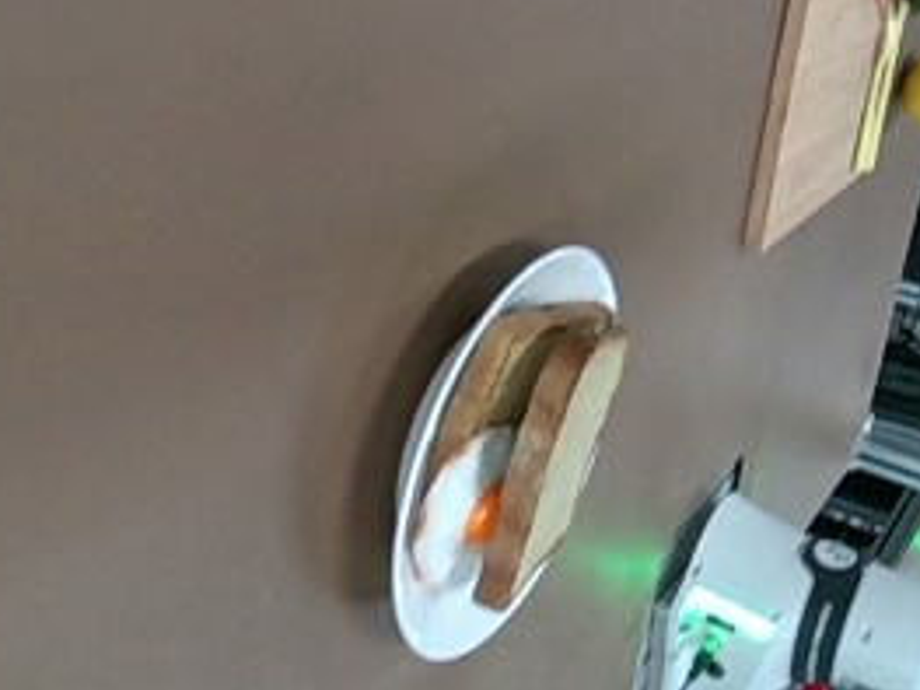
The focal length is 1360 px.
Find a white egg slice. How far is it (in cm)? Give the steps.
Location: (446, 562)
Opposite edges: (434, 594), (477, 435)
Size in pixels = sqrt((477 - 434)**2 + (594 - 435)**2) = 165 px
Actual size ~ 8.4 cm
Depth = focal length * actual size / size in pixels = 1360 * 8.4 / 165 = 69.2 cm
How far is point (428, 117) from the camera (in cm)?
59.5
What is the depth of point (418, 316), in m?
0.638
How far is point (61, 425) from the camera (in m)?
0.444
